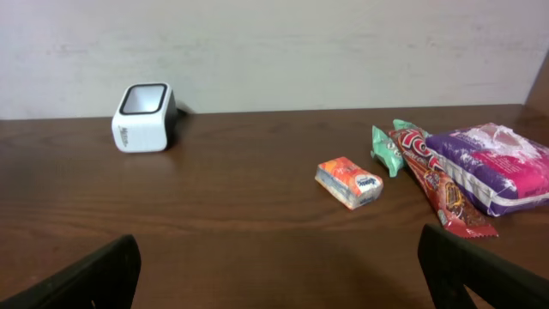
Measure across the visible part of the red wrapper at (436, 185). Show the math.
Actual size ≈ 16.2 cm
Opposite edges: (394, 131), (475, 236)
Apparent size = √((475 − 394)² + (236 − 131)²) = 133 px
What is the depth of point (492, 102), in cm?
61.4
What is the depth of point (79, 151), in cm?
49.3
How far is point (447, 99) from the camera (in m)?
0.61
